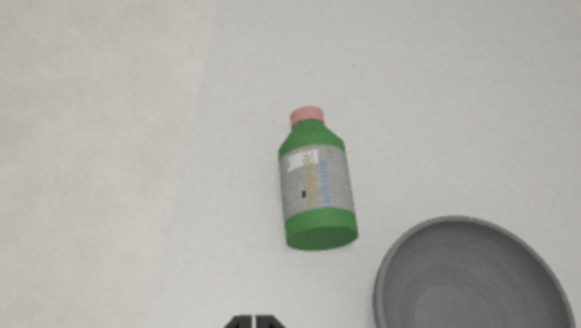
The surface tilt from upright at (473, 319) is 90°.
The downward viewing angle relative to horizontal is 58°.
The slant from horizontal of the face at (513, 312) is 27°.
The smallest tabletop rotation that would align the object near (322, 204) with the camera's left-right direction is 84°.
